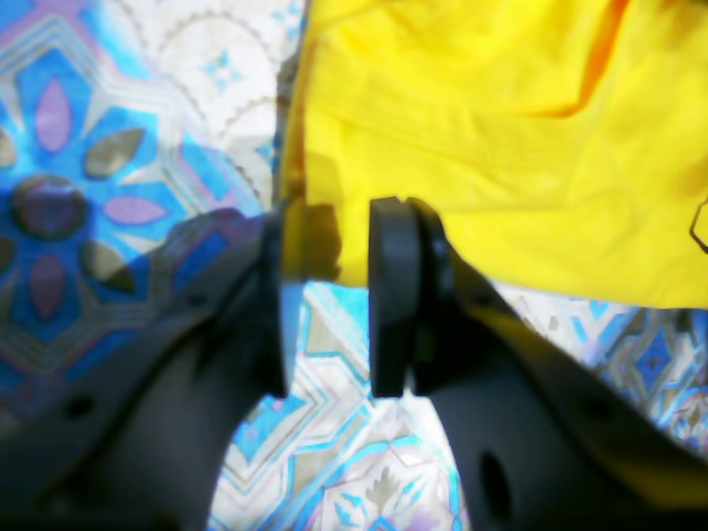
Operator: How far would I have to move to get from the surface at [104, 170] to the surface at [9, 90] in a straight line?
A) 2.9 centimetres
B) 5.3 centimetres
Robot: A) 2.9 centimetres
Operator: How much farther from the viewer is the surface at [39, 380] than the surface at [148, 451]?
A) 13.5 centimetres
B) 6.6 centimetres
C) 1.6 centimetres
D) 3.2 centimetres
Robot: B) 6.6 centimetres
Operator: Can you tell how far the surface at [660, 276] is from the camera?
A) 24.7 centimetres
B) 45.5 centimetres
Robot: A) 24.7 centimetres
Operator: Which one is more distant from the lens: the surface at [641, 138] or the surface at [506, 133]?
A) the surface at [641, 138]
B) the surface at [506, 133]
Robot: A) the surface at [641, 138]
Operator: how far between the surface at [641, 138] and the surface at [660, 276]
A) 11.8 centimetres
B) 7.4 centimetres
Robot: B) 7.4 centimetres
